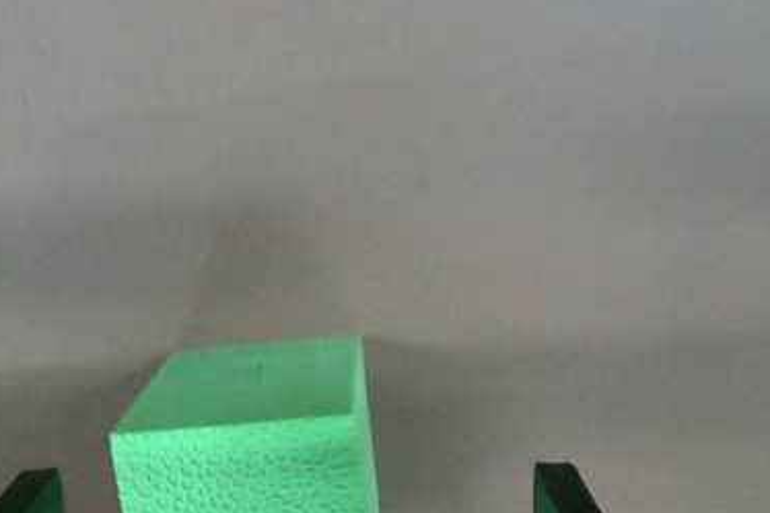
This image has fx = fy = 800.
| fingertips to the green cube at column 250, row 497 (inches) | left 0.5; down 0.5; forward 0.6 |
